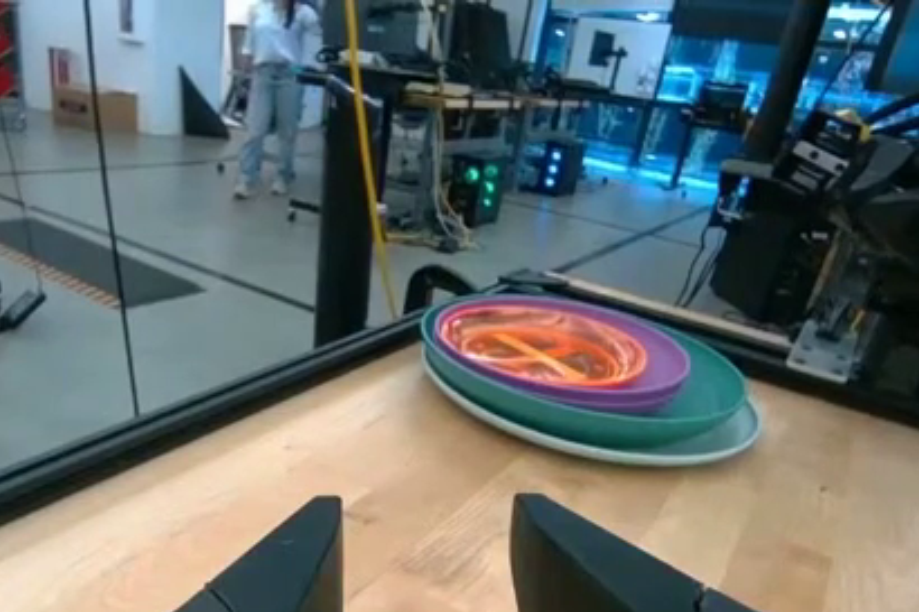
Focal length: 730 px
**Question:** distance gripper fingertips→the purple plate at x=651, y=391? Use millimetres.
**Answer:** About 435 mm.

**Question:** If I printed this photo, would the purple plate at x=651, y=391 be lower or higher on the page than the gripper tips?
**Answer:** Higher.

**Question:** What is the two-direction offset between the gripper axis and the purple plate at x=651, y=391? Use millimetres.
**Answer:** Right: 192 mm, then down: 102 mm.

